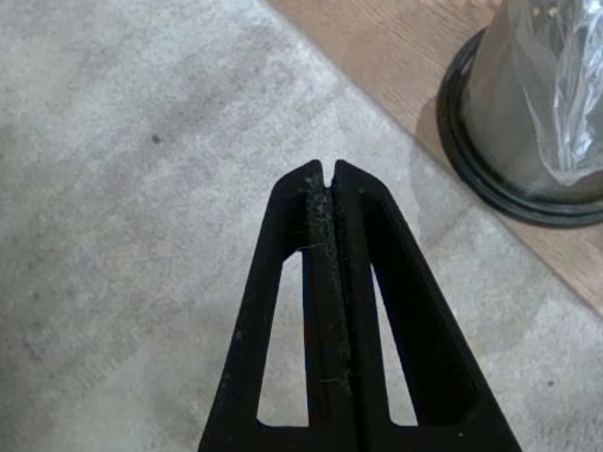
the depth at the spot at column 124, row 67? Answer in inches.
32 inches

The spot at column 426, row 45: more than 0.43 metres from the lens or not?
yes

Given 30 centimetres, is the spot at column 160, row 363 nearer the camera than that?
no

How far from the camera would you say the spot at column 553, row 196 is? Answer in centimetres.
74 centimetres

